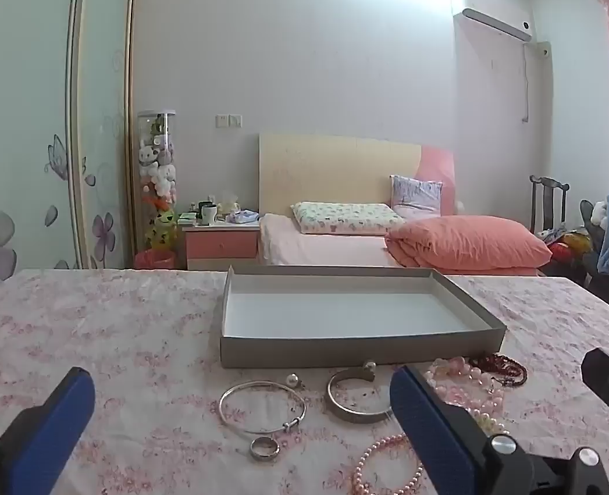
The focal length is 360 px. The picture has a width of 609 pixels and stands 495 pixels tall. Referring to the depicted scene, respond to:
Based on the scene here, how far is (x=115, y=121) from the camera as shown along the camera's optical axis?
1.913m

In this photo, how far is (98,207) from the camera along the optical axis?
5.561ft

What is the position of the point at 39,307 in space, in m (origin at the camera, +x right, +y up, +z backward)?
(-0.366, -0.081, -0.394)

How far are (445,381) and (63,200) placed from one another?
1.597 metres

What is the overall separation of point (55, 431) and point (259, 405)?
0.237m

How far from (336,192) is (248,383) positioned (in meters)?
2.245

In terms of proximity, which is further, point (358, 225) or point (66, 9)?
point (358, 225)

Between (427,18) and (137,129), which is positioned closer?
(137,129)

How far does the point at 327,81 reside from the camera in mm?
2351

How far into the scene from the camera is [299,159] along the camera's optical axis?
2.386 meters

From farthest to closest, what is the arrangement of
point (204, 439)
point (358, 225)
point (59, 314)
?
point (358, 225), point (59, 314), point (204, 439)

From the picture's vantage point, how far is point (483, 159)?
2.716 meters

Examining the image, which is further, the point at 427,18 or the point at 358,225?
the point at 427,18

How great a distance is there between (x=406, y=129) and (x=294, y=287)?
7.773 ft

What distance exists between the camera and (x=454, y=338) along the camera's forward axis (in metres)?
0.357

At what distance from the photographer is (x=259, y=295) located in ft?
1.636

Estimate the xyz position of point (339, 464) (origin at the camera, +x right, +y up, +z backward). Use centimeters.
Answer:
(3.1, -15.4, -22.3)

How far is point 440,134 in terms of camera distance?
102.19 inches

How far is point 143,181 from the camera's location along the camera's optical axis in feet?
6.930

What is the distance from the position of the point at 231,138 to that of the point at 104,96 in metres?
0.909

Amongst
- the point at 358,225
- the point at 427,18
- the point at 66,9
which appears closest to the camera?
the point at 66,9

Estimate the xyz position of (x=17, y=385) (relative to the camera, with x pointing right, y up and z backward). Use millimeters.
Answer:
(-267, -130, -238)

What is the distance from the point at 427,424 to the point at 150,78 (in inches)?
102.25
